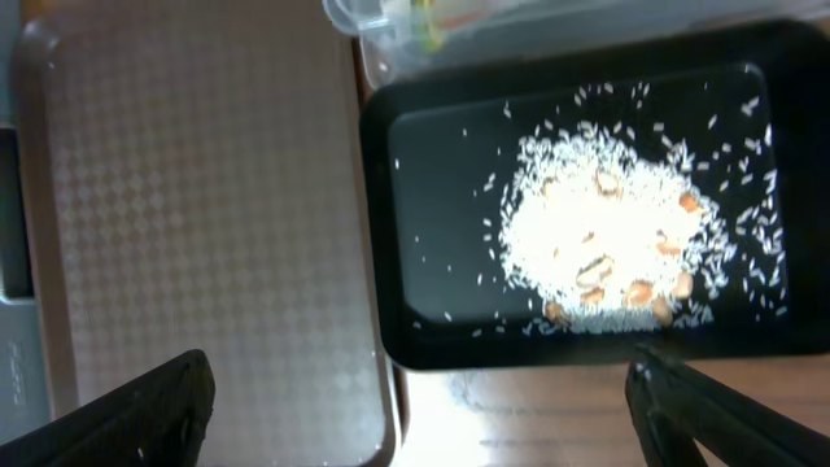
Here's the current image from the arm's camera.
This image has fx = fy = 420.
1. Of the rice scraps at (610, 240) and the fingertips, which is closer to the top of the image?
The rice scraps at (610, 240) is nearer the top of the image than the fingertips.
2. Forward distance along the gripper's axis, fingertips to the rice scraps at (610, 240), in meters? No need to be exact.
It's 0.18 m.
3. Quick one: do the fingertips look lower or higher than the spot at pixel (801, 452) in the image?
In the image, the fingertips appear higher than the spot at pixel (801, 452).
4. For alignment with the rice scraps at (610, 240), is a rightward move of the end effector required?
Yes.
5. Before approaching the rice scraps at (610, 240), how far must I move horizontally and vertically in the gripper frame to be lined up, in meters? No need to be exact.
The gripper should go 0.13 m right and 0.05 m down.
